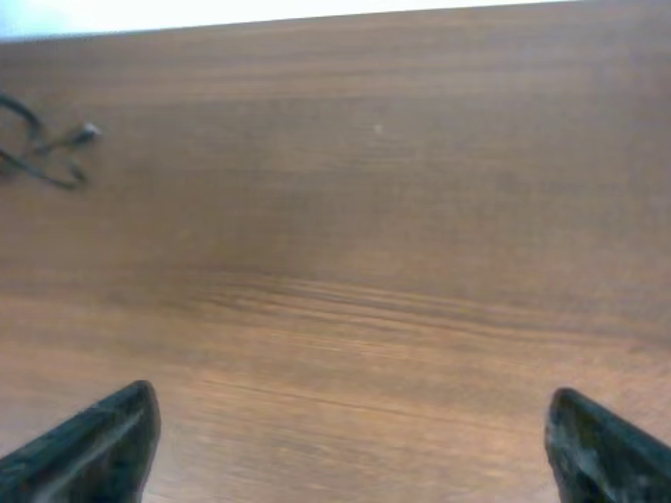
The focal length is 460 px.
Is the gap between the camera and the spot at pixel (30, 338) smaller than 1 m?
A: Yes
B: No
A: Yes
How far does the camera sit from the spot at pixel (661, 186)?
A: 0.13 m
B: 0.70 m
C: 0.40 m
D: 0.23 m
C: 0.40 m
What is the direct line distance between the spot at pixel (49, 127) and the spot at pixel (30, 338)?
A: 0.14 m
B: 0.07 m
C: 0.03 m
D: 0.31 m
D: 0.31 m
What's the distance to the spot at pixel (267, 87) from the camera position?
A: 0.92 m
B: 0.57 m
B: 0.57 m
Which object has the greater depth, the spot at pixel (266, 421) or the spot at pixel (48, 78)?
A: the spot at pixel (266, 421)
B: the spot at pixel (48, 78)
B: the spot at pixel (48, 78)
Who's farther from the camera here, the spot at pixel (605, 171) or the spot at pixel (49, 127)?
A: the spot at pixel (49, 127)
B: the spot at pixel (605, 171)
A: the spot at pixel (49, 127)
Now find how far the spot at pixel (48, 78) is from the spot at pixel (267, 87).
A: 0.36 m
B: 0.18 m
A: 0.36 m
